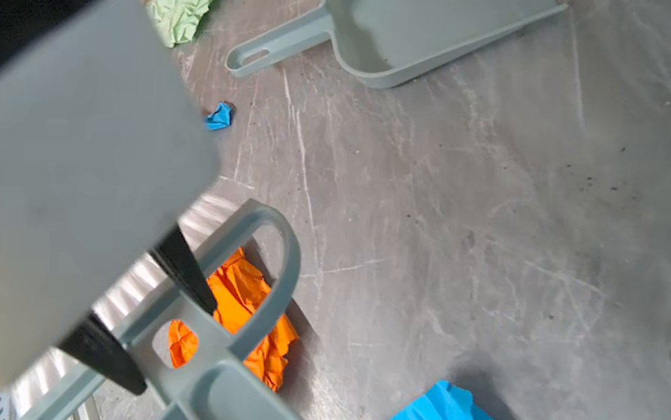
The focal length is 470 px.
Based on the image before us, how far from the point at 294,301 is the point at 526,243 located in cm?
12.8

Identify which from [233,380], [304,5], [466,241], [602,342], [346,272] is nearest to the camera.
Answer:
[233,380]

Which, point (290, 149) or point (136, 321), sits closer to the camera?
point (136, 321)

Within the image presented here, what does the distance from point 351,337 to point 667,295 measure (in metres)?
0.14

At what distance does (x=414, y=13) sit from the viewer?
0.31 metres

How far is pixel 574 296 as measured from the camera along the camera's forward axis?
236 millimetres

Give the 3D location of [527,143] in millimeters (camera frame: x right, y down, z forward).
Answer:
(92, -32, 261)

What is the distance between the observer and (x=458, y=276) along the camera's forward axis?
25.7cm

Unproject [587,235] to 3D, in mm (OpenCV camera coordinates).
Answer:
(108, 10, 240)

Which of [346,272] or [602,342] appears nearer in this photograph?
[602,342]

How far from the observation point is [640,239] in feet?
0.76

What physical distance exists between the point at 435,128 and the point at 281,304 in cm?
18.0

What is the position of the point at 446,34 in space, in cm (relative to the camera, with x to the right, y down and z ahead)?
(6.2, -9.9, 29.6)

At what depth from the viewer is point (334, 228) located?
29.5 cm

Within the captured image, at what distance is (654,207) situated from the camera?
0.765 ft

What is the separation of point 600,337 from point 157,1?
43.0 centimetres

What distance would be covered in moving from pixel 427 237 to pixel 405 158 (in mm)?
46

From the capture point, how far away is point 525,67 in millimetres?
273

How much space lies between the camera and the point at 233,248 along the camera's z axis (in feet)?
0.54

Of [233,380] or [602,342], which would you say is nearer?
[233,380]

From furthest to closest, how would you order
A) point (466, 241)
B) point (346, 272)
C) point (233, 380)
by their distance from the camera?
point (346, 272) → point (466, 241) → point (233, 380)

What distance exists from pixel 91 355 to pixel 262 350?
0.540 feet

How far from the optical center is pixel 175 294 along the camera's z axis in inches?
5.84
